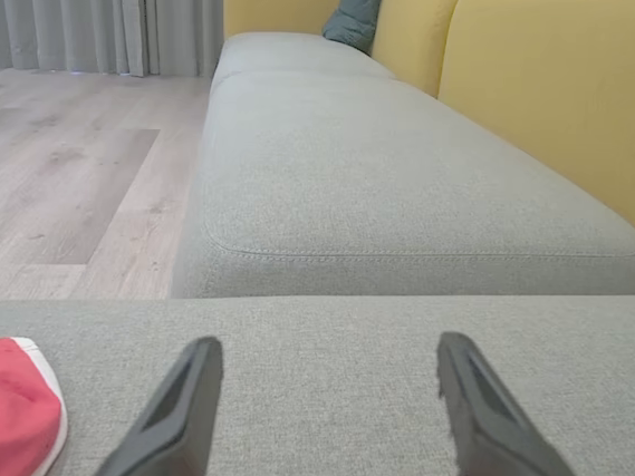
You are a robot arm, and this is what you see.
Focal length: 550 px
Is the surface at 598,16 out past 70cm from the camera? yes
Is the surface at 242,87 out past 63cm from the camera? yes
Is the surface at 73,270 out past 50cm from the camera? yes
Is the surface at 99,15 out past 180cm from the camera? yes
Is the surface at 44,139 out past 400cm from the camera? no
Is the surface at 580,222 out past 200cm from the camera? no
